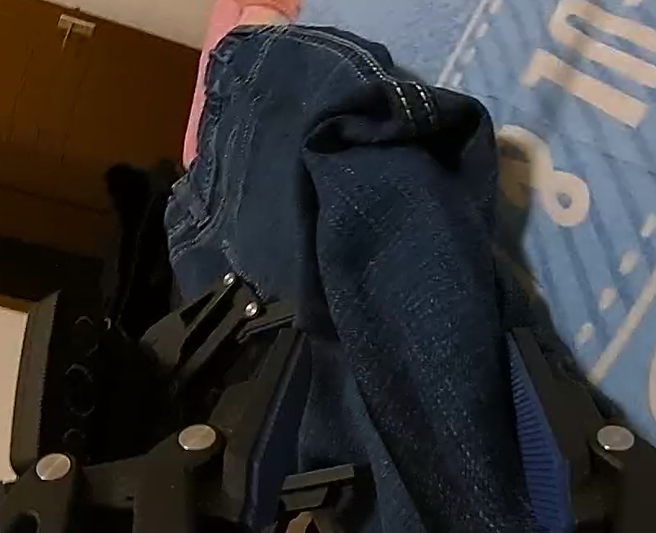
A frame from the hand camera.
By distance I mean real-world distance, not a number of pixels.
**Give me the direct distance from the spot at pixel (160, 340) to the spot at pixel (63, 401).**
They're about 0.073 metres apart.

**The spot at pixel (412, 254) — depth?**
About 0.145 metres from the camera.

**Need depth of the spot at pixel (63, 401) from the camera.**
The depth is 0.181 metres.

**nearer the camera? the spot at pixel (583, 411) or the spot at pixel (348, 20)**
Closer: the spot at pixel (583, 411)

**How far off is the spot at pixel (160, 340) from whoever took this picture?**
0.248 metres from the camera.

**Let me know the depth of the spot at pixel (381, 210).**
About 0.154 metres from the camera.

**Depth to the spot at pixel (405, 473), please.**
It's roughly 0.130 metres from the lens.

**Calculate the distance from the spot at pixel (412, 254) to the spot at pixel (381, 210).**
approx 0.018 metres

